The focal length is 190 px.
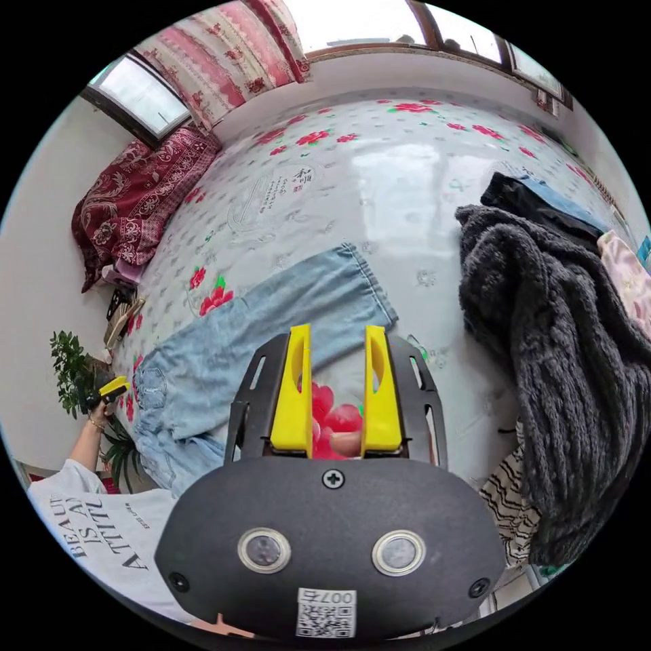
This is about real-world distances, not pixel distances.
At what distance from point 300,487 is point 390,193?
1.583ft

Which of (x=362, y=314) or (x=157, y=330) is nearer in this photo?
(x=362, y=314)

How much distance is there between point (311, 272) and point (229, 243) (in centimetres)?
31.3

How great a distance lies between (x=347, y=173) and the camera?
0.396m

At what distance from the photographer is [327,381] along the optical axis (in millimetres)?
293

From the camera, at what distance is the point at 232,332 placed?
0.379 meters

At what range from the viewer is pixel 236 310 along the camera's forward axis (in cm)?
38.7

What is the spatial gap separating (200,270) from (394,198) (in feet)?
1.846

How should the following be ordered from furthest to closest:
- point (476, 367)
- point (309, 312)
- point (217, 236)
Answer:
point (217, 236), point (309, 312), point (476, 367)

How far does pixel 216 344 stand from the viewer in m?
0.389

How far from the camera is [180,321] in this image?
0.469 meters

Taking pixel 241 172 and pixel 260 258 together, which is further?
pixel 241 172

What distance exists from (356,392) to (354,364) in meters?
0.042

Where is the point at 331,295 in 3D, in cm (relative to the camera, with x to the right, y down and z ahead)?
(0.8, -6.5, 32.5)

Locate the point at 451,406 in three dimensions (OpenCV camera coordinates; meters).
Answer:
(0.178, 0.105, 0.225)

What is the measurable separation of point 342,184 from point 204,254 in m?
0.462

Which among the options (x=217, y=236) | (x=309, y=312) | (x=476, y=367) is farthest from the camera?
(x=217, y=236)

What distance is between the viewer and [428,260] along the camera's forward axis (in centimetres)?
28.4

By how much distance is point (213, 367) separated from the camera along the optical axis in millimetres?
379

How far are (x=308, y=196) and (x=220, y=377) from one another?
48.2cm

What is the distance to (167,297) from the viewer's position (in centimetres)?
53.6

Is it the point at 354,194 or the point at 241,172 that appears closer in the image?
the point at 354,194

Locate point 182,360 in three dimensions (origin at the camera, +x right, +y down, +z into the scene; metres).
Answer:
(-0.391, 0.075, 0.427)
